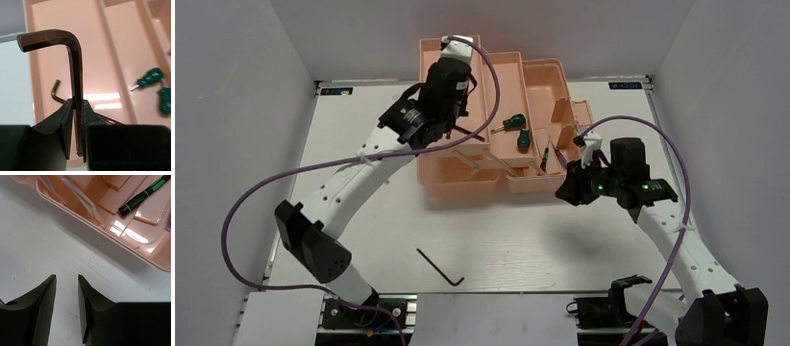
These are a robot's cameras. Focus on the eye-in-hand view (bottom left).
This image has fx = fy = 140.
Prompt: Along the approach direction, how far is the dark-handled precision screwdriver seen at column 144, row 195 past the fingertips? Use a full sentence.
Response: In the pointing direction, the distance still to close between the jaws and the dark-handled precision screwdriver seen at column 144, row 195 is 15.4 centimeters.

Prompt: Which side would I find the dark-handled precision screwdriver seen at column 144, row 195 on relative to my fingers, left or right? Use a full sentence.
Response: To bring the tool in line with the dark-handled precision screwdriver seen at column 144, row 195, nudge it right.

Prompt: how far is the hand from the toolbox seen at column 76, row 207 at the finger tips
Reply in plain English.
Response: Straight-line range from the fingertips to the toolbox seen at column 76, row 207: 18.4 centimeters.

